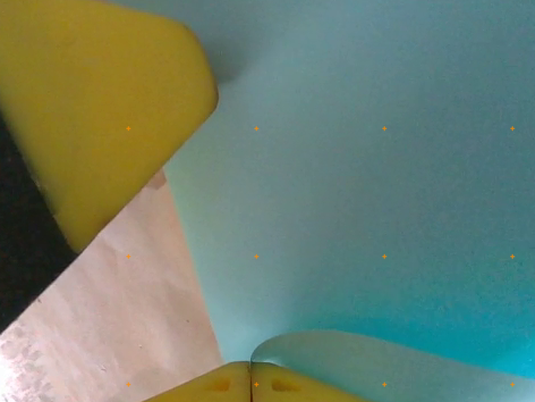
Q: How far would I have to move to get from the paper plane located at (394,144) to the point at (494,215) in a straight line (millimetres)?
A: roughly 17 mm
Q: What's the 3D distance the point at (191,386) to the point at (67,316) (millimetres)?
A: approx 148 mm
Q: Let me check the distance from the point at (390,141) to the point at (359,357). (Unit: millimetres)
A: About 43 mm, straight-line.
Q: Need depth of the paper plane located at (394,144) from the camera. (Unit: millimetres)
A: 70 mm from the camera.
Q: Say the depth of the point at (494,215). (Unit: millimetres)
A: I'd estimate 64 mm.
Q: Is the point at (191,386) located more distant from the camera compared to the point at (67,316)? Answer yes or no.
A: no
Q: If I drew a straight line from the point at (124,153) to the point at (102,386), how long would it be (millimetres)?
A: Somewhere around 177 mm.
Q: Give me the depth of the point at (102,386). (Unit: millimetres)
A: Roughly 201 mm from the viewpoint.
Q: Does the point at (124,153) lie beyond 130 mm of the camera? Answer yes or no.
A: no
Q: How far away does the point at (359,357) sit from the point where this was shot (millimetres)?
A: I'd estimate 87 mm.
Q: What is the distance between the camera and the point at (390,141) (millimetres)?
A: It's about 70 mm away.
